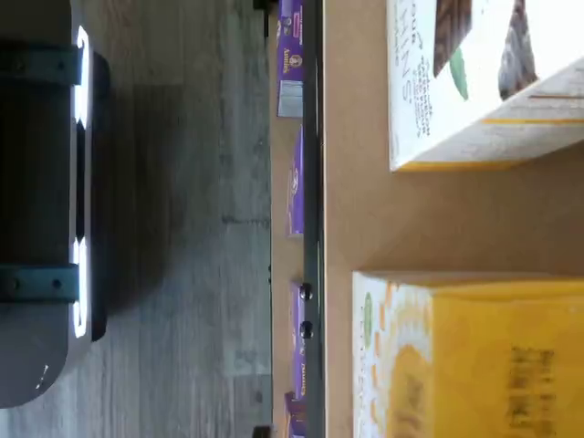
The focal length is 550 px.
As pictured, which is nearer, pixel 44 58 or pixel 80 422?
pixel 44 58

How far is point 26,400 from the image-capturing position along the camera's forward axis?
2.012 ft

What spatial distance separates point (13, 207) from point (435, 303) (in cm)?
60.6

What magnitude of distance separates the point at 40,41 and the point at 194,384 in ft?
2.01

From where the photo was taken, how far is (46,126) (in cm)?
62.8

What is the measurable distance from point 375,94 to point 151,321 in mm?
808

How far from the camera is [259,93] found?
1.01 metres

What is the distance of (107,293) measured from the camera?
0.95 m

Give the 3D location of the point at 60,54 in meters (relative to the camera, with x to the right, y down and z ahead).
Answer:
(-0.265, -0.193, 0.614)

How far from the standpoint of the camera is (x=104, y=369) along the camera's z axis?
95.8 centimetres

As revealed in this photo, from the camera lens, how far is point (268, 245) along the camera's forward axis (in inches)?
39.30

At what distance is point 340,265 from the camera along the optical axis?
0.811 feet

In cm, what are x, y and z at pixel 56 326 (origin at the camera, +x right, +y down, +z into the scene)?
(-27.3, 10.9, 62.0)

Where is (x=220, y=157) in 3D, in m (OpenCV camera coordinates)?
(-0.144, -0.130, 0.999)

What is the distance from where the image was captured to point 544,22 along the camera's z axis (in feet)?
0.38

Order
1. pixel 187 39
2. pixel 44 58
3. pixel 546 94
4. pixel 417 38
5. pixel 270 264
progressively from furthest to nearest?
pixel 187 39 > pixel 270 264 > pixel 44 58 > pixel 417 38 > pixel 546 94

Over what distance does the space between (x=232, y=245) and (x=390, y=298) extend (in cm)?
83.4

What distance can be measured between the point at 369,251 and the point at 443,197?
0.138 feet

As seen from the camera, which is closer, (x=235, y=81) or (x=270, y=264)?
(x=270, y=264)

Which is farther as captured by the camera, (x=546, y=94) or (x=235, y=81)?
(x=235, y=81)

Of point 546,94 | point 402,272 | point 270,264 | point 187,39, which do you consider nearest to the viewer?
point 546,94

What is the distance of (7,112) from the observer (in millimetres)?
623

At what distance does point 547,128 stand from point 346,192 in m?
0.10
